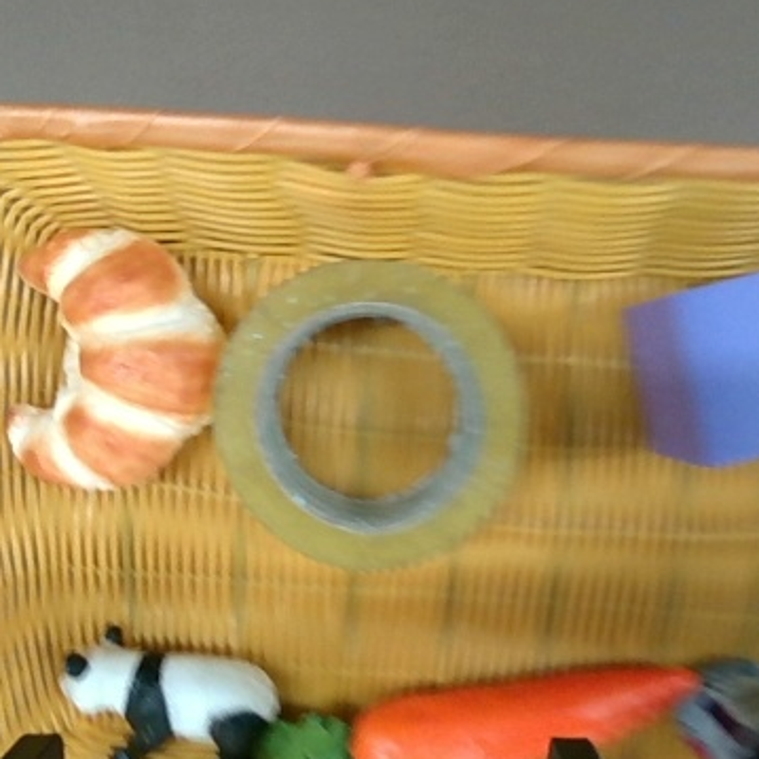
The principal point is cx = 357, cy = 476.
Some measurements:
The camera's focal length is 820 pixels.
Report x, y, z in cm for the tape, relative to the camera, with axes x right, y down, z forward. (-0.7, 2.0, 30.2)
